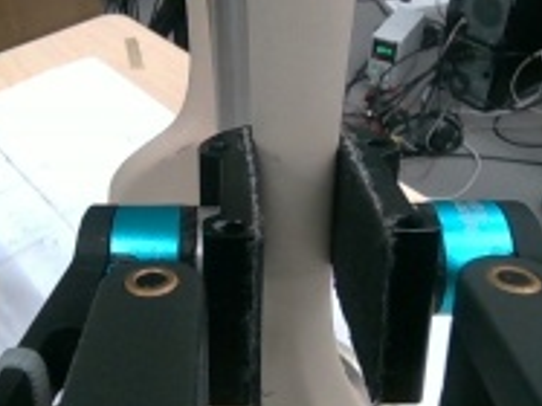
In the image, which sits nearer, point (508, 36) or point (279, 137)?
point (279, 137)

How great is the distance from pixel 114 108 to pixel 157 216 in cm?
46.5

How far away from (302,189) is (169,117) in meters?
0.432

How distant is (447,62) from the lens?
5.462ft

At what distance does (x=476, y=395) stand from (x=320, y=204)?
1.66 inches

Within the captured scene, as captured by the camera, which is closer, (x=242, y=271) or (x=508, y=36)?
(x=242, y=271)

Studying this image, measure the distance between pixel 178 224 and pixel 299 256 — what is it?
0.031 metres

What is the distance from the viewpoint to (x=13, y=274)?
1.288 ft

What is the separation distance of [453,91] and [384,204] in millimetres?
1693

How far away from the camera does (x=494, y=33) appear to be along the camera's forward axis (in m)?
1.506

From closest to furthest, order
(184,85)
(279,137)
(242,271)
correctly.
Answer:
1. (242,271)
2. (279,137)
3. (184,85)

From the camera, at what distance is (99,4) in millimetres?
2023

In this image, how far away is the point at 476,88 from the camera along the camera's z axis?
161.5 centimetres

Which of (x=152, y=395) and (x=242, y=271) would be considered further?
(x=242, y=271)

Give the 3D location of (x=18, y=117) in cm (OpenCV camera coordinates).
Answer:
(-21.4, -7.2, 51.6)

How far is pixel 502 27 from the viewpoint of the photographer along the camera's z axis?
4.844ft

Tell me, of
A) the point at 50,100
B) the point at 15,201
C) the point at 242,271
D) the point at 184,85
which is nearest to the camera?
the point at 242,271

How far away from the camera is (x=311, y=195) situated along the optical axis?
4.05 inches

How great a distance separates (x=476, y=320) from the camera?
6.6cm

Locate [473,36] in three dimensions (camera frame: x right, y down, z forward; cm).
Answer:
(49.9, -41.4, 156.6)

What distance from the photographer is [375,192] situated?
86 millimetres

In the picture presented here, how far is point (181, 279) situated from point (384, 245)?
2.6 cm

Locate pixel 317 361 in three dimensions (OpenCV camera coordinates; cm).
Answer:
(0.8, 2.9, 12.2)
